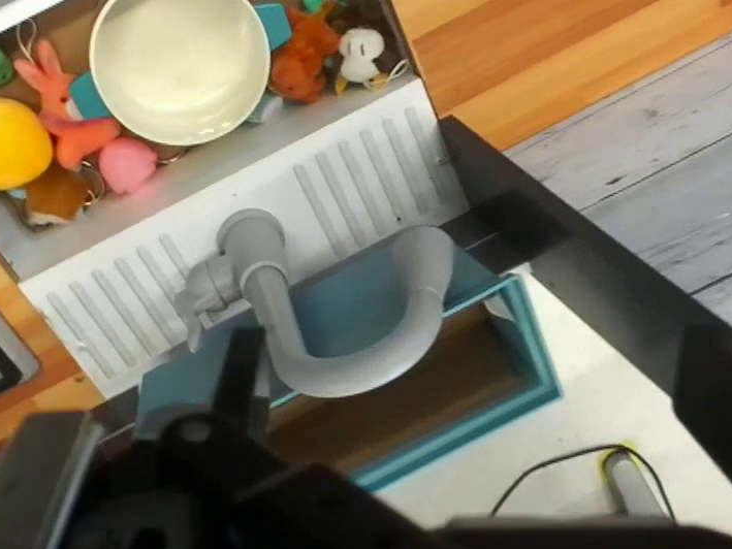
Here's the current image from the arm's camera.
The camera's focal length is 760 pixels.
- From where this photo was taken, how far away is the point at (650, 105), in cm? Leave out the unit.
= 53.6
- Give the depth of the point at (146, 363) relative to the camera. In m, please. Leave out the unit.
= 0.574
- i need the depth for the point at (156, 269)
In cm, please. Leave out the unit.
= 54.6
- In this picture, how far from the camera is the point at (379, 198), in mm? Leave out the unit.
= 561
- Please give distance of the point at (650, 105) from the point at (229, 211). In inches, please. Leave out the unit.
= 12.1
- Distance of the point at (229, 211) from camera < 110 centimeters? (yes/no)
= Yes
